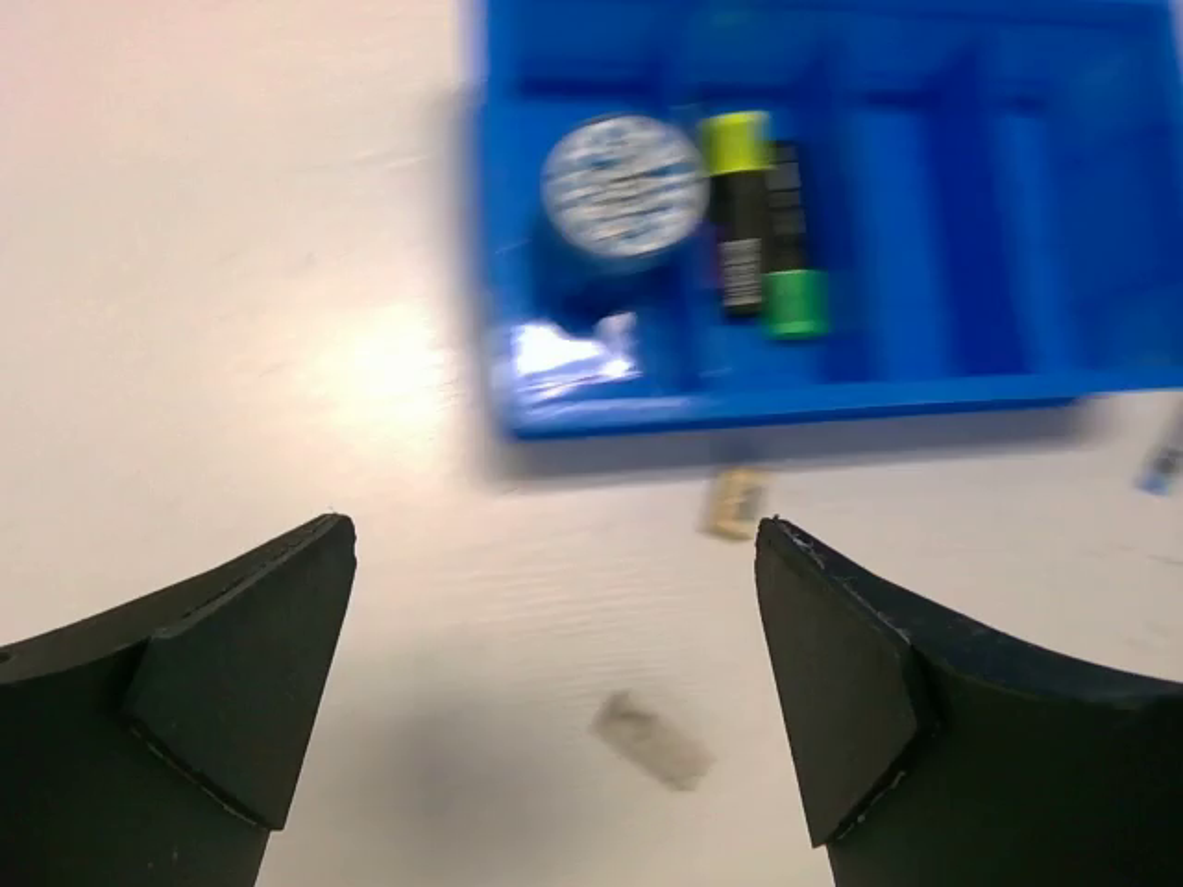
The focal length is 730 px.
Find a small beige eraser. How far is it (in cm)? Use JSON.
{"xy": [671, 756], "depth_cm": 34.5}
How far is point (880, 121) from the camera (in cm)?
39.9
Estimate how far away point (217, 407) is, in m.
0.327
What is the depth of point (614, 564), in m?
0.353
